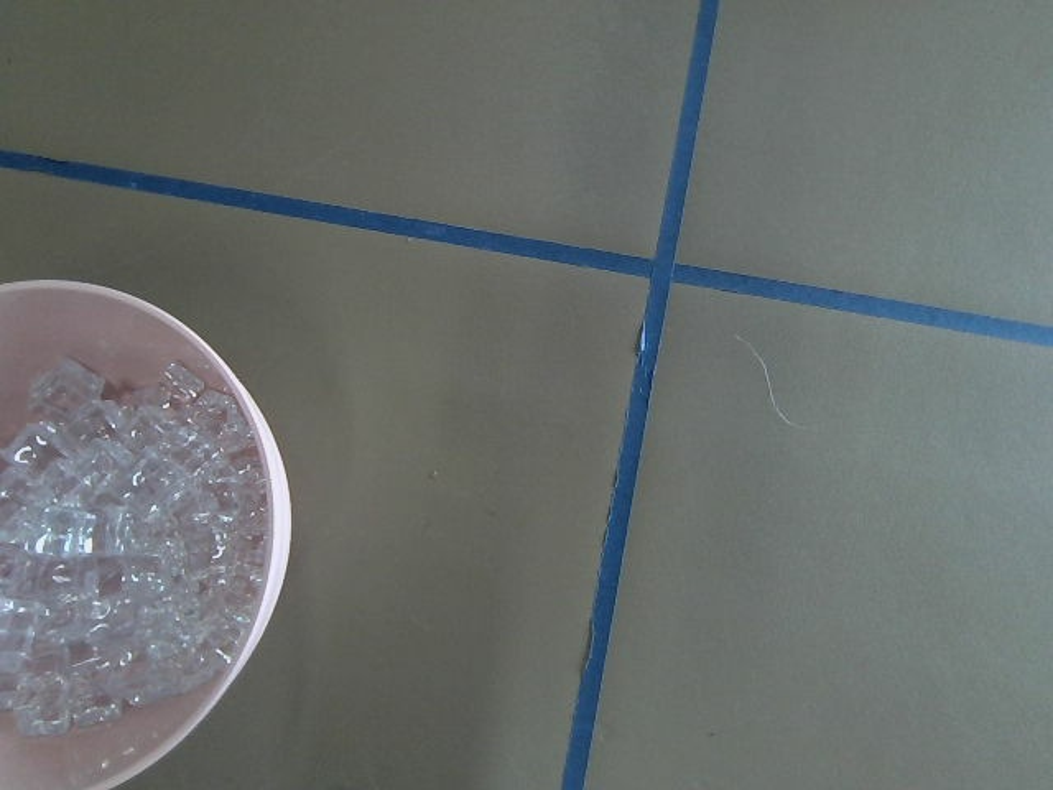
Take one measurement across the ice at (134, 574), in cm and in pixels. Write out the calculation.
Actual span ~ 14.2 cm
Edges: (134, 390), (134, 705)
Apparent span = 705 - 390 = 315 px
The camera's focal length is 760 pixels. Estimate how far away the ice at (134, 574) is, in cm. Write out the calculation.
Distance from the camera = focal length * actual span / apparent span = 760 * 14.2 / 315 = 34.3 cm
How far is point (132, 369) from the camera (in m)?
0.356
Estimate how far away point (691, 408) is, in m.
0.386
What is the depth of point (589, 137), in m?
0.409
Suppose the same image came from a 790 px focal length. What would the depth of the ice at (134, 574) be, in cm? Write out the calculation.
Distance from the camera = focal length * actual span / apparent span = 790 * 14.2 / 315 = 35.6 cm
